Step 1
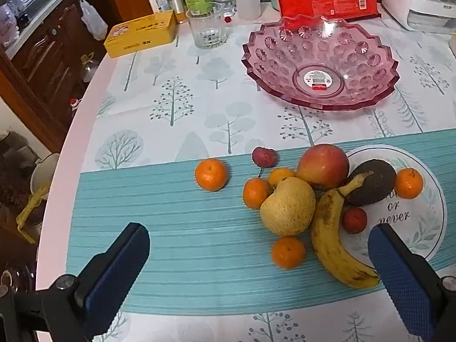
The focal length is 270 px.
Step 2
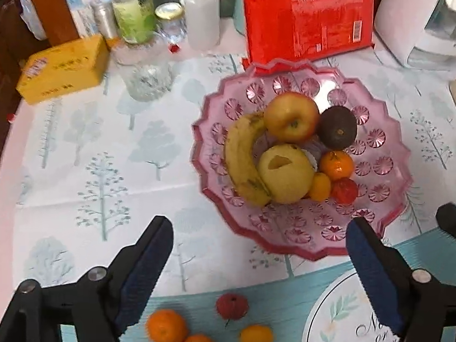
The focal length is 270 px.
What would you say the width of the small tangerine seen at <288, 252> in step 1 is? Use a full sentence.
A gripper closing on the small tangerine seen at <288, 252> in step 1 needs an opening of about 1.6 inches.
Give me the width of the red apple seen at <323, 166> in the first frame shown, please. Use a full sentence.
To fit around the red apple seen at <323, 166> in the first frame shown, the fingers should spread 2.6 inches.
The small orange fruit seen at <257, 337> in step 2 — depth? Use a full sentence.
From the lens, the small orange fruit seen at <257, 337> in step 2 is about 9.2 inches away.
